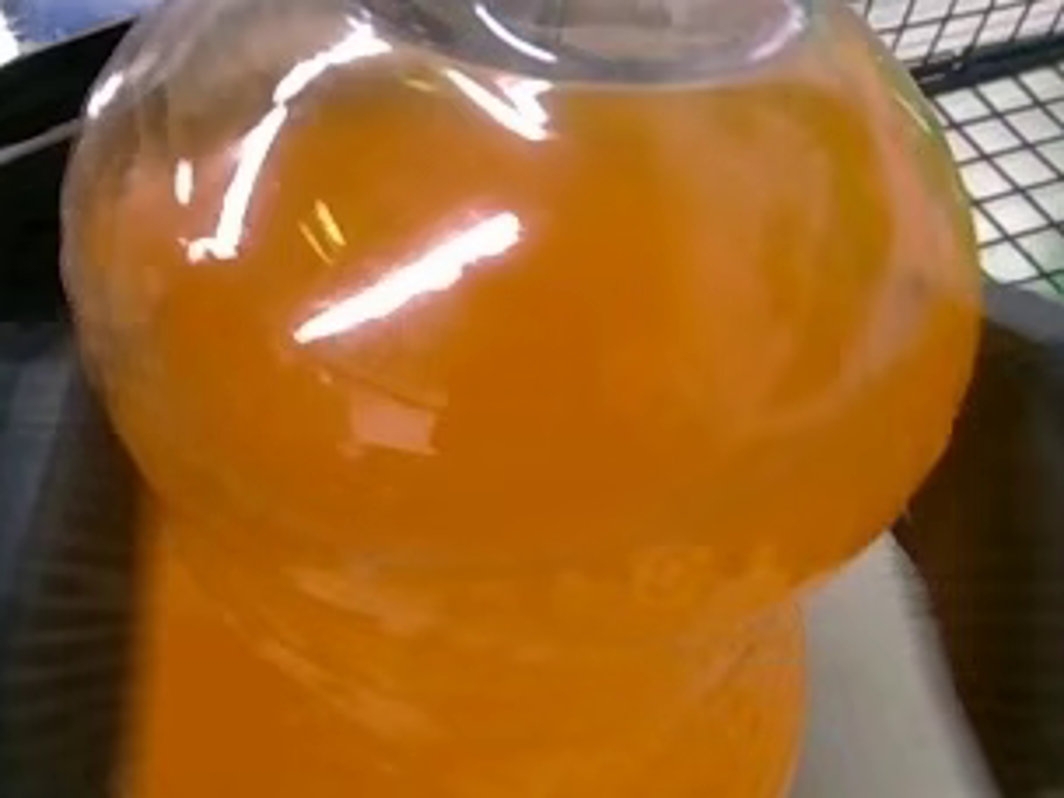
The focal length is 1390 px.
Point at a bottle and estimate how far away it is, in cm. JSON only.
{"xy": [526, 281], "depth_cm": 6.8}
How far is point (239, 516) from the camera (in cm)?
7.5
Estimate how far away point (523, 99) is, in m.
0.068
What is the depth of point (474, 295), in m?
0.069
